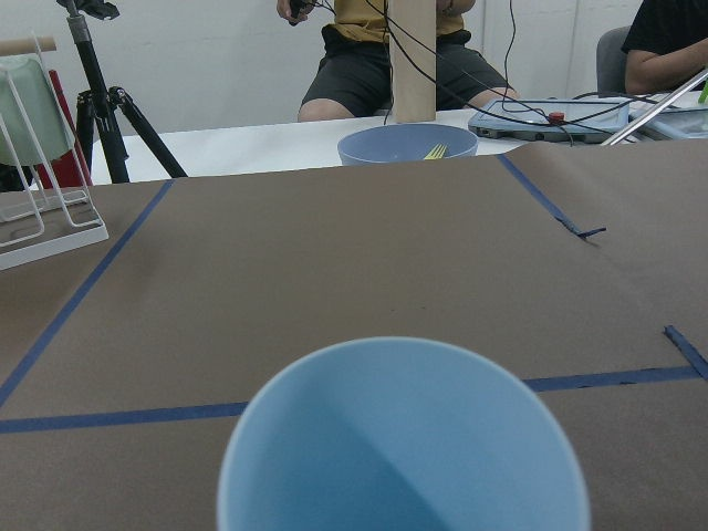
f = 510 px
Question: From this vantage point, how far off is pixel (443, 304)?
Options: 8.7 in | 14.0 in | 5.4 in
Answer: 14.0 in

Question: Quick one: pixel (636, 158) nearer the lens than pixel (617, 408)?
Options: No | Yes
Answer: No

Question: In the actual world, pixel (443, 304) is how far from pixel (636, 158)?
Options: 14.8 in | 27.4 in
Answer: 14.8 in

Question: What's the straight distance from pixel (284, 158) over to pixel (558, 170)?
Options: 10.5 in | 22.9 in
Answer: 22.9 in

